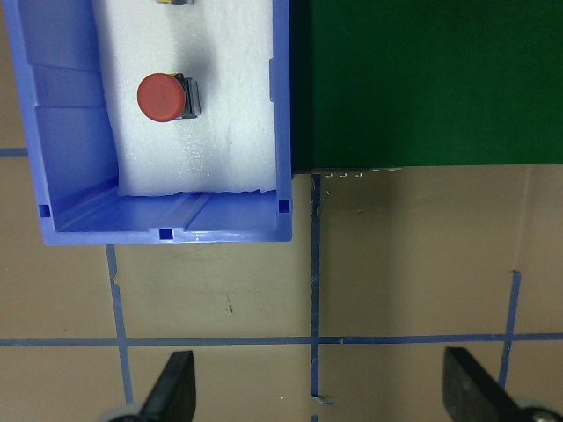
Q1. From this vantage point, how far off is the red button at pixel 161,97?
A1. About 32.6 centimetres.

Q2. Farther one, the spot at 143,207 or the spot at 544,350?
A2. The spot at 544,350.

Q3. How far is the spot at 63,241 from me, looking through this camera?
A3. About 32.7 centimetres.

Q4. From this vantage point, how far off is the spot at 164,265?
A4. About 48.5 centimetres.

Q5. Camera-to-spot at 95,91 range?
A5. About 38.7 centimetres.

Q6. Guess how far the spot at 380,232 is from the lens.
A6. About 47.2 centimetres.

